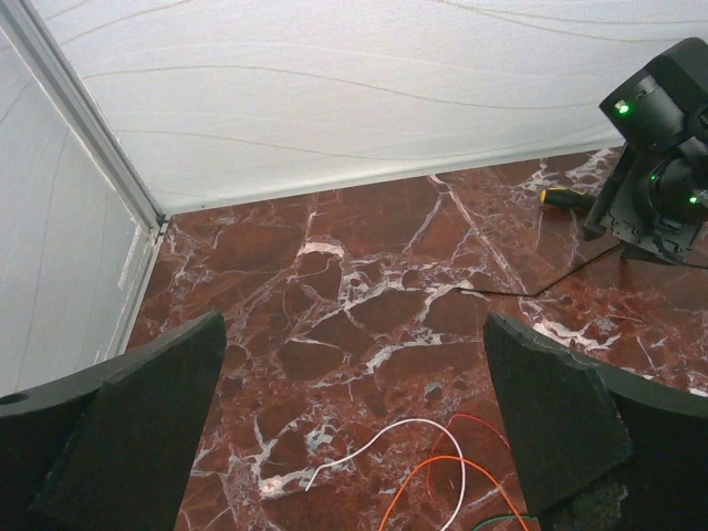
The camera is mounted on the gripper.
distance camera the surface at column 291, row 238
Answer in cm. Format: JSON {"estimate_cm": 59.2}
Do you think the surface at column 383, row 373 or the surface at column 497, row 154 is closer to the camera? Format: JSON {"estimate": "surface at column 383, row 373"}
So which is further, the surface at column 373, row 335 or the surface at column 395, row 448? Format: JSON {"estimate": "surface at column 373, row 335"}
